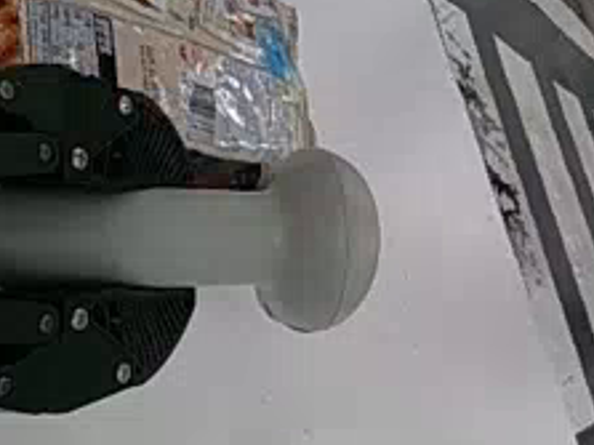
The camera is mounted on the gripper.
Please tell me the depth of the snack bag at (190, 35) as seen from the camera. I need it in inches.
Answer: 12.3 in
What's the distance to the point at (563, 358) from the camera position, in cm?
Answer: 244.9 cm
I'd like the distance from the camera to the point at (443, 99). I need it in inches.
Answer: 26.0 in
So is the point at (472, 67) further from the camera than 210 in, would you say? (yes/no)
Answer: no
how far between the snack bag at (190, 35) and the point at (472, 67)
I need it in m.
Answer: 2.921 m
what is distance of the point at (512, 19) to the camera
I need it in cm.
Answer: 388.4 cm
